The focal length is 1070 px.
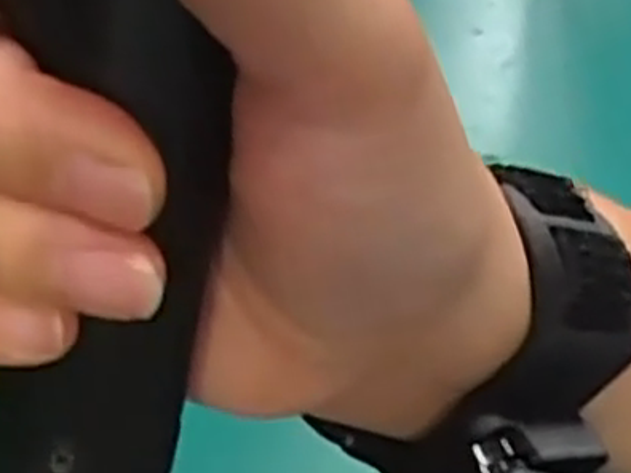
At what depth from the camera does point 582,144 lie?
2.905 feet

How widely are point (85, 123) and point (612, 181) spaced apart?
0.83 metres

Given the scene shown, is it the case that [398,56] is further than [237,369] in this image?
No

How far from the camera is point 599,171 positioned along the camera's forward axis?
0.91 meters

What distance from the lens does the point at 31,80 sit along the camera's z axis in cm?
13.8

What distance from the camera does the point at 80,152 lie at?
0.447ft

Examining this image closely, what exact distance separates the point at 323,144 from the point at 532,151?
75.0 centimetres

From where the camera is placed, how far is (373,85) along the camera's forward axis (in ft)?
0.46

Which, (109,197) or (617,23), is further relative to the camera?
(617,23)

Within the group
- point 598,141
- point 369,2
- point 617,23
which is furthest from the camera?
point 598,141

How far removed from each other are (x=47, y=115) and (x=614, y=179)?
83.7 centimetres

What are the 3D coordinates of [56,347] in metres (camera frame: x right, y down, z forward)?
(-0.037, 0.016, 0.152)

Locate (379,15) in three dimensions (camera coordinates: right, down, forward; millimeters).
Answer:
(8, -28, 135)

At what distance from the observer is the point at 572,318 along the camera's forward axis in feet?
0.63

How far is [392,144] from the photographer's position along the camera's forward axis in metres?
0.15

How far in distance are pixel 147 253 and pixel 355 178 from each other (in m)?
0.03

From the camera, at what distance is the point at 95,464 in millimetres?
171

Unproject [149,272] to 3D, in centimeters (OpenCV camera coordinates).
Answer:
(-2.2, 0.5, 14.3)

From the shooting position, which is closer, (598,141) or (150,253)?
(150,253)

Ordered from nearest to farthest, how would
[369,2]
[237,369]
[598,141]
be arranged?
[369,2], [237,369], [598,141]

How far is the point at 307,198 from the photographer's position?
0.15m

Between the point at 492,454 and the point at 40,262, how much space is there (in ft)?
0.29
